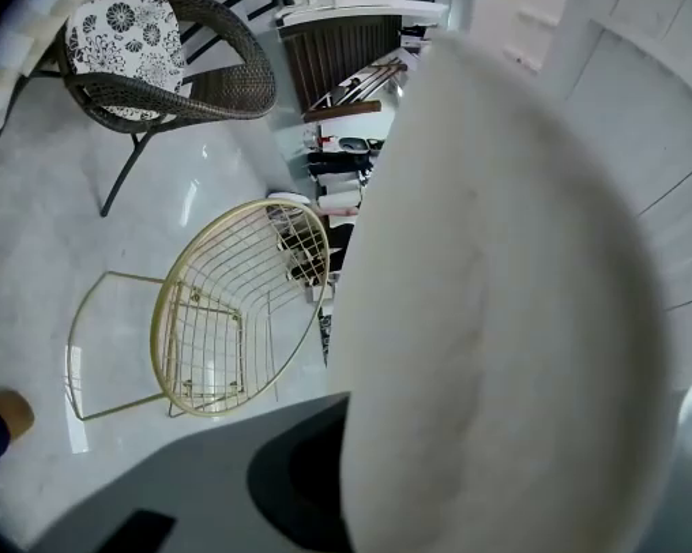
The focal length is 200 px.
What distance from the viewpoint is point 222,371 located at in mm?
906

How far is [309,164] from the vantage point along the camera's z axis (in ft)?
8.366

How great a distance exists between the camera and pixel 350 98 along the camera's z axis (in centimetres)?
276.1

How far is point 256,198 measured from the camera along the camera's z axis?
161.4cm

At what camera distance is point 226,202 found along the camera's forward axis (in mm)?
1204

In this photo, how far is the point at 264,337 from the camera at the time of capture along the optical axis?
1399 mm

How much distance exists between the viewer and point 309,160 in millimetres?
2558

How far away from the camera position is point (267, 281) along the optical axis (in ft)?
5.328
